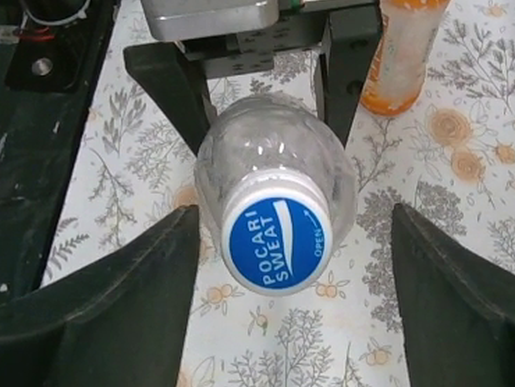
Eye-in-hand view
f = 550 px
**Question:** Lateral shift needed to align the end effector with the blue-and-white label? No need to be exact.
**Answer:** The lateral move that lines the hand up with the blue-and-white label is 5 millimeters to the left.

